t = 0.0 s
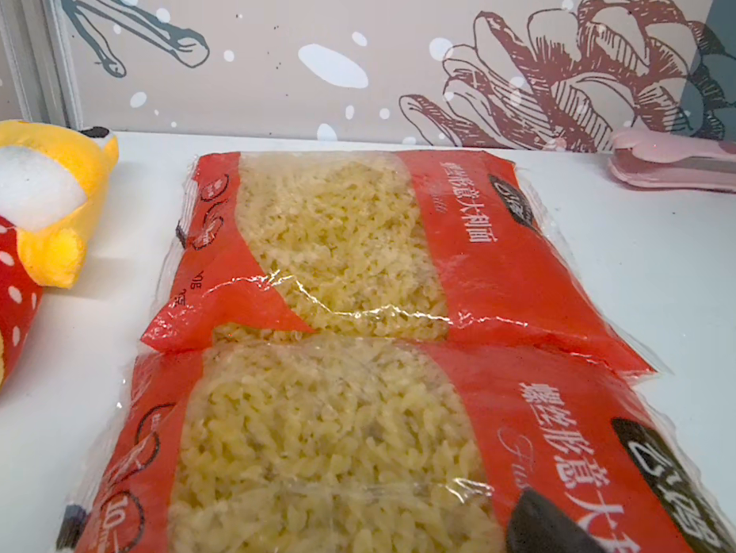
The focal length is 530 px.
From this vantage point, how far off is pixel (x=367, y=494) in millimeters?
About 184 millimetres
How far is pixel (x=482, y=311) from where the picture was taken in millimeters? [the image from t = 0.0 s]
About 266 millimetres
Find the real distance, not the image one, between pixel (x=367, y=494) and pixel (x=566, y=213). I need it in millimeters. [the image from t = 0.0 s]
About 275 millimetres
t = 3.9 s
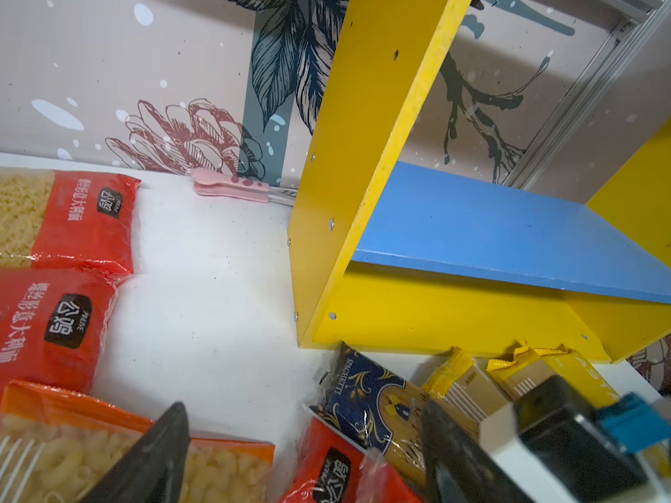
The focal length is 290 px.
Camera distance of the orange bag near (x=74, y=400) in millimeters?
About 177 millimetres
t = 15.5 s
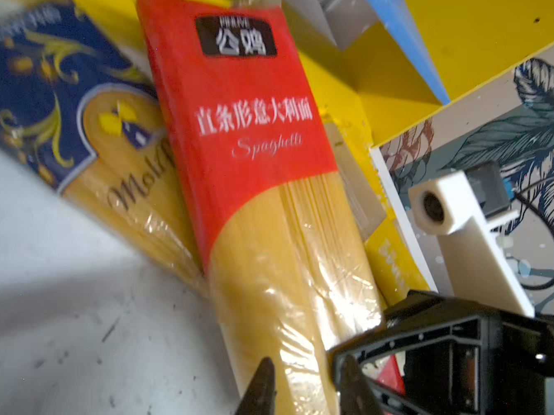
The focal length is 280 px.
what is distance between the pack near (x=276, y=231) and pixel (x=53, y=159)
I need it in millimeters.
About 103 millimetres
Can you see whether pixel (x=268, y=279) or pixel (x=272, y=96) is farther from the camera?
Pixel (x=272, y=96)
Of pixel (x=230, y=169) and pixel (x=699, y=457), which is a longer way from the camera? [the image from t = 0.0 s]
Pixel (x=230, y=169)
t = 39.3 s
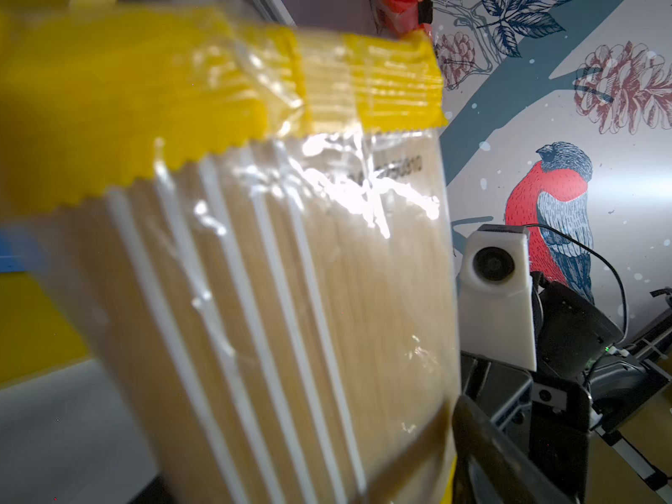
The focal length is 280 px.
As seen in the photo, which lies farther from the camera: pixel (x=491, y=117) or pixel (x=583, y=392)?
Pixel (x=491, y=117)
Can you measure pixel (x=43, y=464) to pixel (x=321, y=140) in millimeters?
About 315 millimetres
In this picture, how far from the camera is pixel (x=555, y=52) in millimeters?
About 561 millimetres
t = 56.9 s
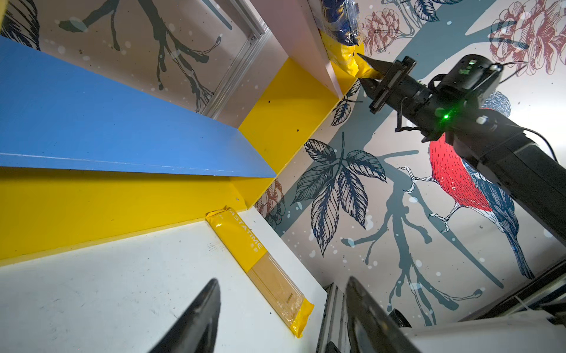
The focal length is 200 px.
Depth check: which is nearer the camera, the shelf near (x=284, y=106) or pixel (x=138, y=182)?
Pixel (x=138, y=182)
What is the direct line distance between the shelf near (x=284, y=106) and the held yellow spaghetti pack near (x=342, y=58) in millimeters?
About 285 millimetres
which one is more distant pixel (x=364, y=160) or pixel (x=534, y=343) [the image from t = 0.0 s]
Pixel (x=364, y=160)
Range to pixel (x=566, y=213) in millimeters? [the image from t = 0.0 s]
About 402 millimetres
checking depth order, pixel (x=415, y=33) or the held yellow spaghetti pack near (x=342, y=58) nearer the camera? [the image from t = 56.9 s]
The held yellow spaghetti pack near (x=342, y=58)
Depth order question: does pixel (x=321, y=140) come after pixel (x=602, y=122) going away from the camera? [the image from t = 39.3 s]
No
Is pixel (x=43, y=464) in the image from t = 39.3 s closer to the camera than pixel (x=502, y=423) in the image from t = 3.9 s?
No
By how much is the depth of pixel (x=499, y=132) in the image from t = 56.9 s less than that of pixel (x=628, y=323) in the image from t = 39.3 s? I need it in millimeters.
313 millimetres
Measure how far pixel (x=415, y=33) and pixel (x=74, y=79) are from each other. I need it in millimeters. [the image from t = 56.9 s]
About 731 millimetres
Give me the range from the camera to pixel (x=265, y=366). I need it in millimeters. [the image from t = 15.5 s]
About 88 millimetres
